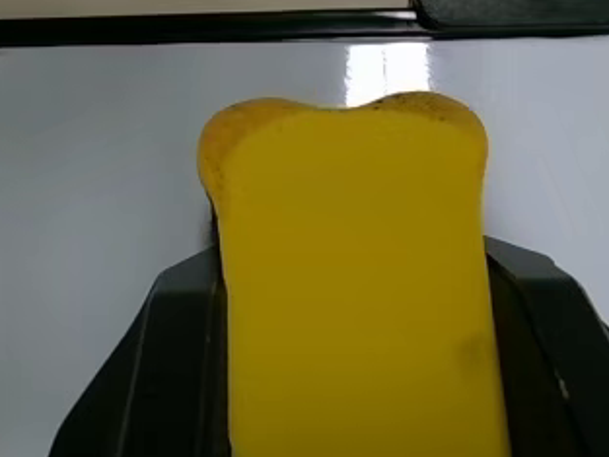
Prompt: Give the 3D distance separating the eraser at pixel column 360, row 399 and the spot at pixel column 189, row 397. (in mm) A rough figure will do. Number only.
Response: 18

Prompt: please estimate depth for the eraser at pixel column 360, row 399
(in mm) A rough figure will do. Number only.
Response: 78

Prompt: farther from camera: the spot at pixel column 238, row 123 or the spot at pixel column 501, row 69?
Response: spot at pixel column 501, row 69

Prompt: How far off is the spot at pixel column 501, row 69 from the spot at pixel column 504, row 397 (mm)? A rough figure will do. Number only.
Response: 59

Prompt: Which is nearer to us in this shot, the spot at pixel column 189, row 397 or the spot at pixel column 273, row 18?
Response: spot at pixel column 189, row 397

